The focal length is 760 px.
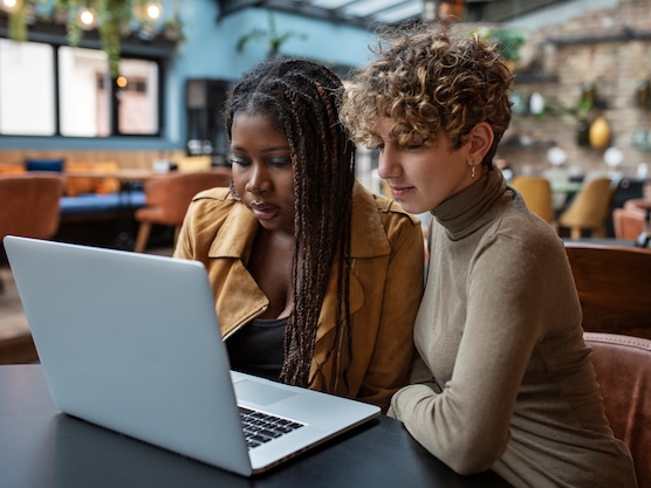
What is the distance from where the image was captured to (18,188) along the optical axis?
5049mm

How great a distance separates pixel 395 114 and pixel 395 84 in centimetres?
4

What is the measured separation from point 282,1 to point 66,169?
450cm

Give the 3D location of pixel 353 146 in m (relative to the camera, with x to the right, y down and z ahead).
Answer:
(0.05, -0.18, 1.42)

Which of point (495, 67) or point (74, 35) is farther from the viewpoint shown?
point (74, 35)

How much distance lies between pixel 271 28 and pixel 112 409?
10.5 m

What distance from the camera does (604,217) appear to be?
732 cm

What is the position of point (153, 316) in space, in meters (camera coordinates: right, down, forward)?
(-0.19, 0.08, 0.83)

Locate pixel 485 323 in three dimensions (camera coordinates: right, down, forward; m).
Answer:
(0.19, 0.09, 0.90)

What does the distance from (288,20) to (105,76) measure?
10.4 ft

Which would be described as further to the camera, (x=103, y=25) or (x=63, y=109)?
(x=63, y=109)

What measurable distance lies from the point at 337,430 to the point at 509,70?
547 mm

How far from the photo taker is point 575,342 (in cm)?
101

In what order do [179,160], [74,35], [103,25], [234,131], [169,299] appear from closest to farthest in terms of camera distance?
[169,299]
[234,131]
[103,25]
[74,35]
[179,160]

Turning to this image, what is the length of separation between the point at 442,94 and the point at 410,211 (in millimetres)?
170

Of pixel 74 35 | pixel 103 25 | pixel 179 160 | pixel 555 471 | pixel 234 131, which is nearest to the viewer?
pixel 555 471

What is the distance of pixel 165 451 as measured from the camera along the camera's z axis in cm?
92

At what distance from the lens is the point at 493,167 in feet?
3.59

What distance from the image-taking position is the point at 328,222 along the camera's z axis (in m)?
1.37

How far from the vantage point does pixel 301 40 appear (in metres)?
11.4

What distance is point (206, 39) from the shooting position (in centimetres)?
1026

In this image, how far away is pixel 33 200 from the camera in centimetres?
515

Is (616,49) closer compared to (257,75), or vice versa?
(257,75)
